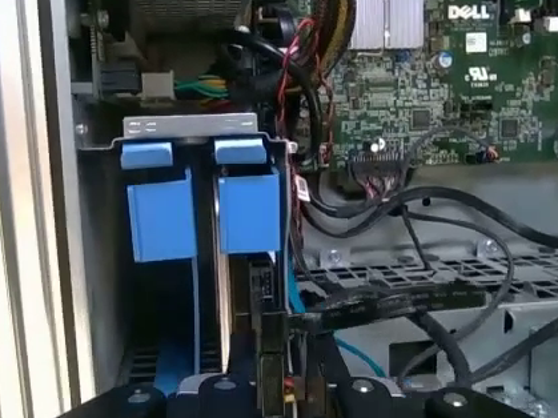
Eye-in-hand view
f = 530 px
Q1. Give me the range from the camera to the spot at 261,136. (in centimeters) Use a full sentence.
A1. The camera sees the spot at 261,136 at a depth of 17.6 centimeters.

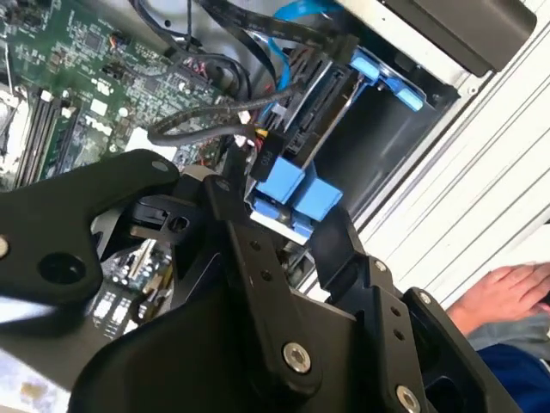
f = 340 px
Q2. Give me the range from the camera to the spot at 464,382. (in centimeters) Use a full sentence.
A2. The camera sees the spot at 464,382 at a depth of 9.3 centimeters.

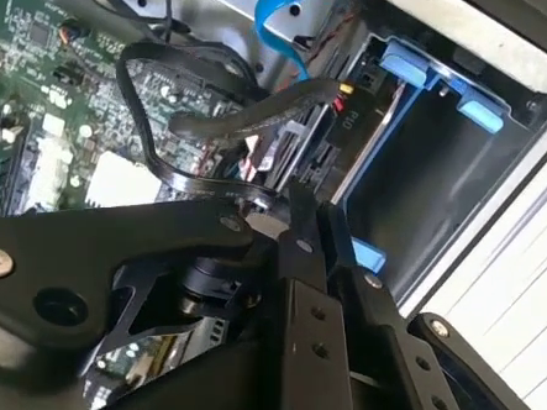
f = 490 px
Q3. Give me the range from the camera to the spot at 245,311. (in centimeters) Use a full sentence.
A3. The camera sees the spot at 245,311 at a depth of 11.1 centimeters.

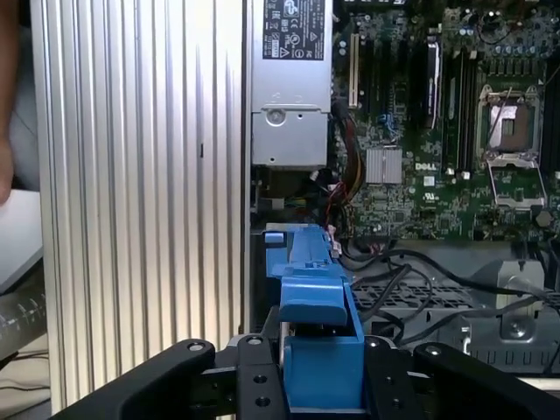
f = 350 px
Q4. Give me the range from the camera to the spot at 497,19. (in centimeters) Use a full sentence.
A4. The camera sees the spot at 497,19 at a depth of 41.5 centimeters.

